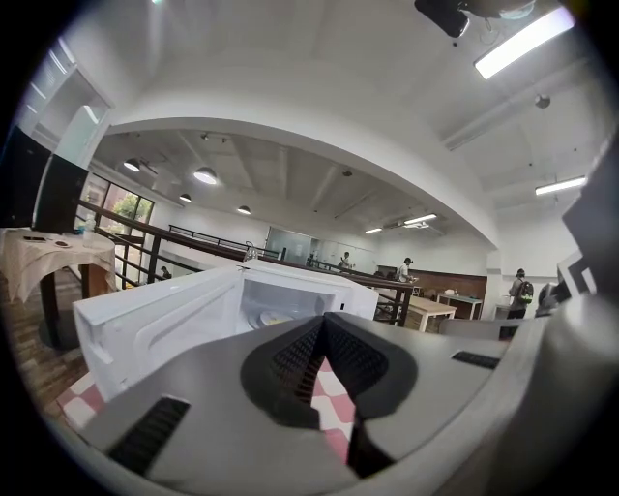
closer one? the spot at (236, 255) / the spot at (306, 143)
It looks like the spot at (236, 255) is nearer.
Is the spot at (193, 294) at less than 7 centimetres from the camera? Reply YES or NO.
NO
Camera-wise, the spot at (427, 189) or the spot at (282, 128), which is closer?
the spot at (282, 128)
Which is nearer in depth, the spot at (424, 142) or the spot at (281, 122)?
The spot at (281, 122) is closer.
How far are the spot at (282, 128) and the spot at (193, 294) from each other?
About 151.6 centimetres.
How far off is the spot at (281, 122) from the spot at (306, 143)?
That's roughly 31.5 centimetres.
